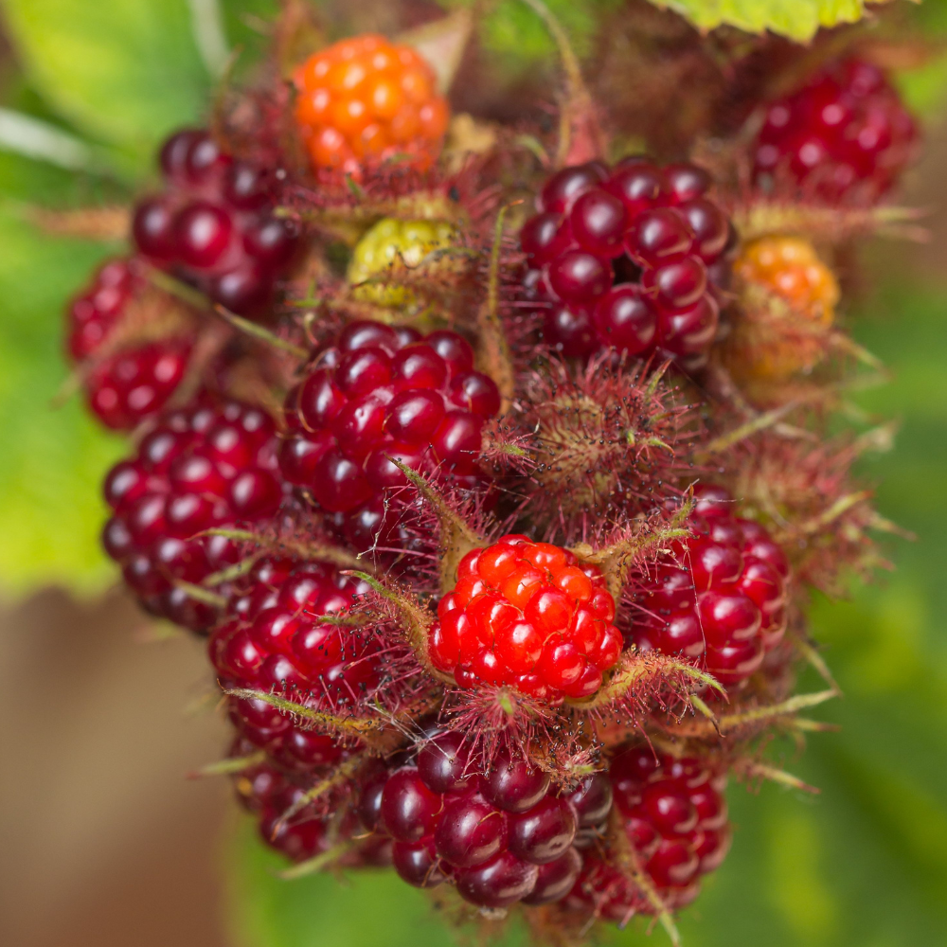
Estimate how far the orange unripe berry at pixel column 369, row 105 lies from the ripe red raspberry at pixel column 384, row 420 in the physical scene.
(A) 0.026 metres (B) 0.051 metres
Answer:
A
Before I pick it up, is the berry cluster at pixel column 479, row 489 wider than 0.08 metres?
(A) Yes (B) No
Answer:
B
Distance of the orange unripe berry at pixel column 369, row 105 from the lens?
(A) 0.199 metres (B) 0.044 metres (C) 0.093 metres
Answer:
C
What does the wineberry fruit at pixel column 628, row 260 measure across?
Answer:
0.013 metres
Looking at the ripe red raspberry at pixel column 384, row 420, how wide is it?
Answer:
0.012 metres
